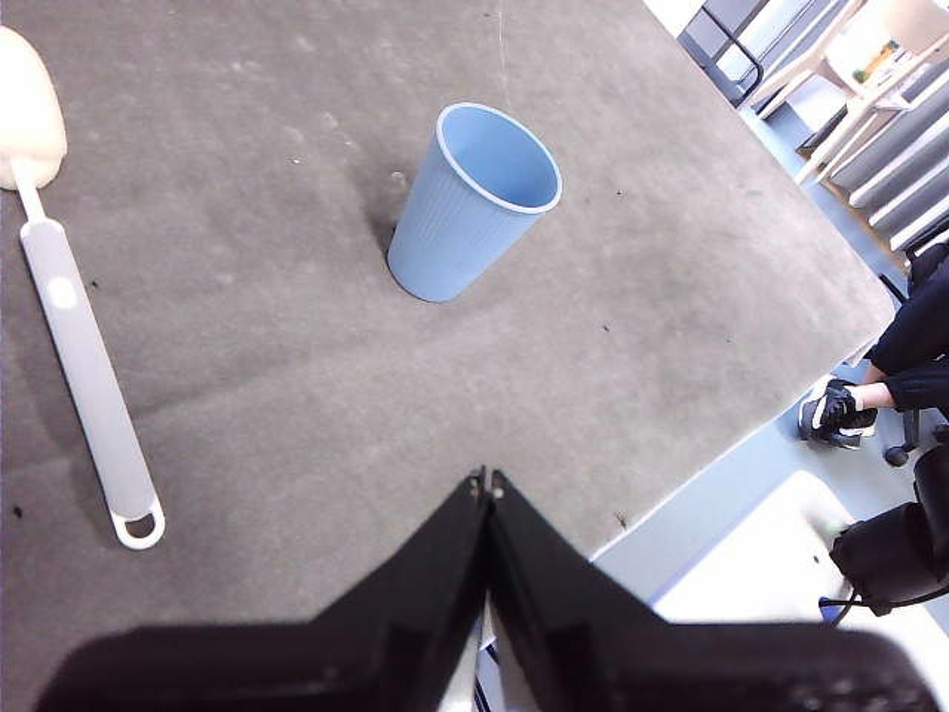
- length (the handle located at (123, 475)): 16.3 centimetres
